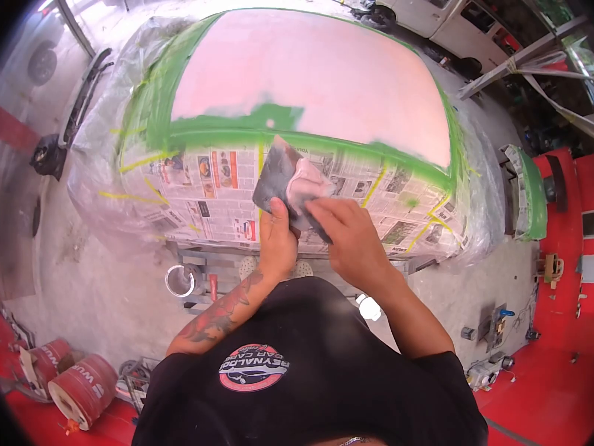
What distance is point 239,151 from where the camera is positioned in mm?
780

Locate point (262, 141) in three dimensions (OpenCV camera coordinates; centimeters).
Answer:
(-12.3, -29.0, 77.4)

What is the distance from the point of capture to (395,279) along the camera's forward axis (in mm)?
282

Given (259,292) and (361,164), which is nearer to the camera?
(259,292)

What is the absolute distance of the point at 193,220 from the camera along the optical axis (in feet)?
3.51

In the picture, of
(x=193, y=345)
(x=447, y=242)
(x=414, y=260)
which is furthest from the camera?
(x=414, y=260)

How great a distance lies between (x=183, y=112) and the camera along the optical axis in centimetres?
75.0

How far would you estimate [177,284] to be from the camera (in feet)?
3.94

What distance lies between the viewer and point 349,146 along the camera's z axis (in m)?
0.81

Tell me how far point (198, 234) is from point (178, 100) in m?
0.70

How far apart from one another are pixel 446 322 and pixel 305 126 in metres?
2.64

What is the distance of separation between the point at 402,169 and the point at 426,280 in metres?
1.98

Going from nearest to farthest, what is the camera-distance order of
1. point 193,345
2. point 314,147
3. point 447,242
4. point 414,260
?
point 193,345, point 314,147, point 447,242, point 414,260

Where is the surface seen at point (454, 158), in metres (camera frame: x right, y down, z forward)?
(0.879, -0.372, 1.027)

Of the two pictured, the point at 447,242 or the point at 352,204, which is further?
the point at 447,242

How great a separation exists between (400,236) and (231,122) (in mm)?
1060

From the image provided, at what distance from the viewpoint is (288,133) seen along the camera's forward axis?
779 millimetres

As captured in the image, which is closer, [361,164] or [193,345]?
[193,345]

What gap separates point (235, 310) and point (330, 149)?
0.66 meters

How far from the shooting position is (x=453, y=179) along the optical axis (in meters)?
0.99

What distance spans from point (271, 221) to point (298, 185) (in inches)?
2.49

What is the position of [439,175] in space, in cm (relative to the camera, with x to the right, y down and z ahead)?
(67.4, -23.0, 91.9)

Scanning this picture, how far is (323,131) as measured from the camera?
0.81 metres
